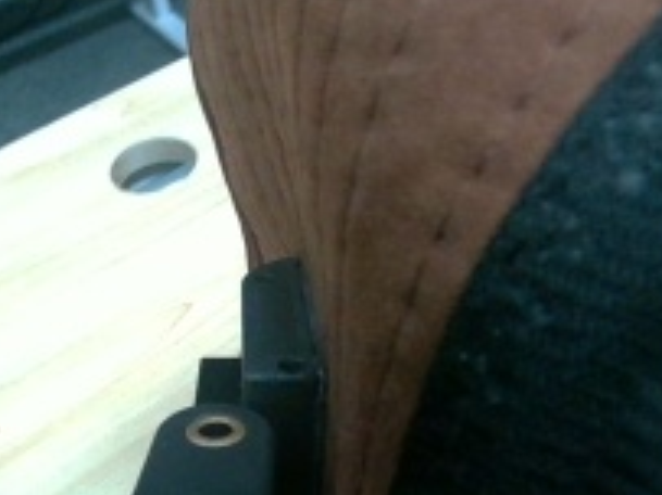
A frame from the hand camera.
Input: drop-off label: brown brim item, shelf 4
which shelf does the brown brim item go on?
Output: it goes on shelf 4.
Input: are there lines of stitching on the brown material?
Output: yes, the brown material has lines of stitching on it.
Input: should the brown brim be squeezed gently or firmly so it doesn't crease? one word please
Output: gently
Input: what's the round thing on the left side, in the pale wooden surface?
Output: a hole in the wood
Input: Please determine whether the spot at (484, 21) is closer to the camera than the spot at (21, 424).
Output: Yes
Input: The spot at (174, 47) or the spot at (399, 232): which one is farther away from the camera?
Output: The spot at (174, 47)
